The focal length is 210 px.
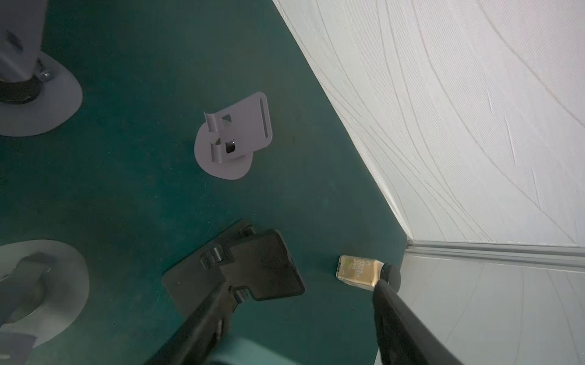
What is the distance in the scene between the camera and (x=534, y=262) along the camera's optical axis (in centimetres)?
42.6

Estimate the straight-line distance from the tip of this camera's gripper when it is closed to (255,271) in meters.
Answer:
0.128

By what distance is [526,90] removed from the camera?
0.303m

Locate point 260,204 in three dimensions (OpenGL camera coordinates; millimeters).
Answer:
(-66, -41, -320)

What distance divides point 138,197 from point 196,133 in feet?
0.326

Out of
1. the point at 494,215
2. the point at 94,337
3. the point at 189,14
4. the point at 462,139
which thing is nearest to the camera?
the point at 94,337

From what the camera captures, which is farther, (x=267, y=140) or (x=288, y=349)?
(x=288, y=349)

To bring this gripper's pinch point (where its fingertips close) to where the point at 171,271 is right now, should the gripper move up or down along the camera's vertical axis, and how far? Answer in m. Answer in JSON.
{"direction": "down", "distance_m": 0.049}

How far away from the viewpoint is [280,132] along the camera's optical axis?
0.371 m

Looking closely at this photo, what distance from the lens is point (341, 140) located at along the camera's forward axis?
480 mm

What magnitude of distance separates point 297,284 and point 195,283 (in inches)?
5.22

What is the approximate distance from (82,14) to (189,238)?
0.858ft

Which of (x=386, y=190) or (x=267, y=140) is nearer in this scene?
(x=267, y=140)

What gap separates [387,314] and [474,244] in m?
0.592

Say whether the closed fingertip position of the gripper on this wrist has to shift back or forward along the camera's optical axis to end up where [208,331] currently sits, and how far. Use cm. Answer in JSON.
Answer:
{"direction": "back", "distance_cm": 2.4}

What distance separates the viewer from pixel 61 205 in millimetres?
191

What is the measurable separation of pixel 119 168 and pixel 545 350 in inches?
26.54

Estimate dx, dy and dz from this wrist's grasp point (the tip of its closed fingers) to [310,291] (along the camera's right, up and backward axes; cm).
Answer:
(1.4, -13.5, -25.6)

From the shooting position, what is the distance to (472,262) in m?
0.506

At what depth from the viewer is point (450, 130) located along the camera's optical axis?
0.392 metres

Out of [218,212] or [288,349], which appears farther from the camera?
[288,349]

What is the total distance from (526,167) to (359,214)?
30.3 cm

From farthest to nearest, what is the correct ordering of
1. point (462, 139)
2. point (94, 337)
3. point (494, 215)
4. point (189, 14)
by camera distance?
point (494, 215) > point (462, 139) > point (189, 14) > point (94, 337)

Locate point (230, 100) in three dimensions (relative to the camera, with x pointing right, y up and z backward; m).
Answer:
(-0.113, 0.112, -0.320)

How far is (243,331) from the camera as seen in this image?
27.1 cm

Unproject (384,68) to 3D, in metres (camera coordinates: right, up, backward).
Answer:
(0.155, 0.191, -0.390)

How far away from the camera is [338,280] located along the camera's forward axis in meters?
0.395
